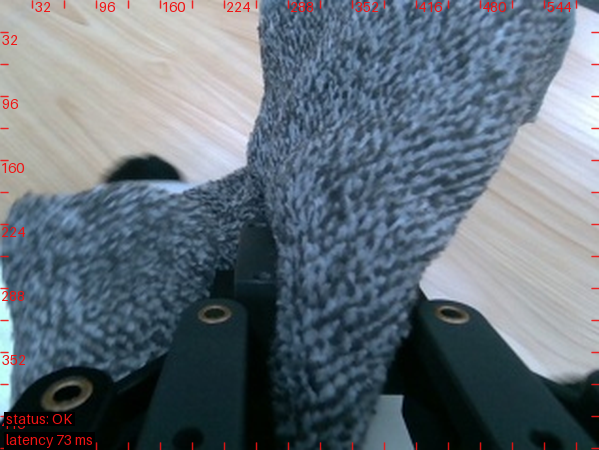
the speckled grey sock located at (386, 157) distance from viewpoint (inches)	2.9
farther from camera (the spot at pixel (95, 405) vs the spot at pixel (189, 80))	spot at pixel (189, 80)
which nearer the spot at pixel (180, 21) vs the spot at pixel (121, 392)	spot at pixel (121, 392)
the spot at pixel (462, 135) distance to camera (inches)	2.8
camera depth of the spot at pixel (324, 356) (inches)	2.8
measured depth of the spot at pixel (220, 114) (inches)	9.9
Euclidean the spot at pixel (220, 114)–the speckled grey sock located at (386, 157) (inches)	7.8
